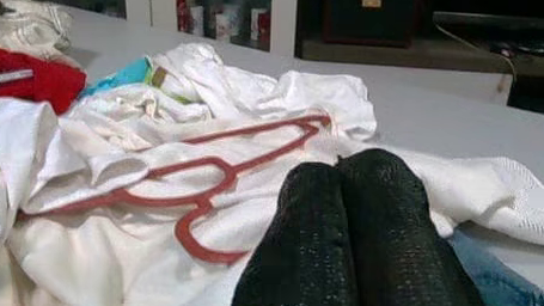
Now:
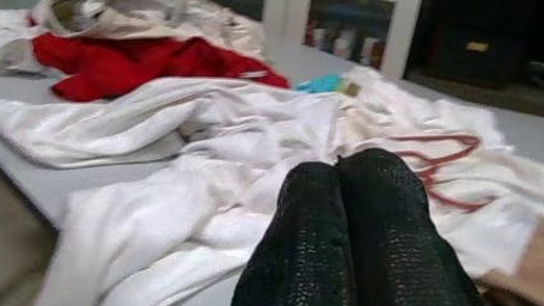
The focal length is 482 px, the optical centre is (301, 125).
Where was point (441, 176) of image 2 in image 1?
[224, 197]
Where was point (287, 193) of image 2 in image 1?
on the gripper
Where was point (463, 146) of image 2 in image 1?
[301, 133]
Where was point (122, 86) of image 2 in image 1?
out of view
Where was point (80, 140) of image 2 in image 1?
out of view
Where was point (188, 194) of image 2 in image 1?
out of view
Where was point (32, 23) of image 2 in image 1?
out of view
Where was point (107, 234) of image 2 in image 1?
out of view
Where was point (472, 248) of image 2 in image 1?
out of view
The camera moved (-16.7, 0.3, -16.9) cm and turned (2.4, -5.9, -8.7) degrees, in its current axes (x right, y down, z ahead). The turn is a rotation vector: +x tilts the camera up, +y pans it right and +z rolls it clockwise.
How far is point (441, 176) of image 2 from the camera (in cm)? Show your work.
In image 1: (224, 197)
Lens distortion: small
Corrected for the turn = (224, 197) rotated by (-2.4, 5.9, 8.7) degrees = (262, 208)
Disparity in x = 262 − 441 = -179 px
Pixels from centre = 262 − 301 = -39 px
Depth = (focal length × move right − pixels from centre × move ahead) / disparity = (482 × (-16.7) − (-39) × (-16.9)) / (-179) = (-8049.4 − 659.1) / (-179) = -8708.5 / (-179) = 48.7 cm
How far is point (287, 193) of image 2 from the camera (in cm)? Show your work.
In image 1: it moves with the camera, so can't triangulate
Estimated depth ≈ 8.7 cm
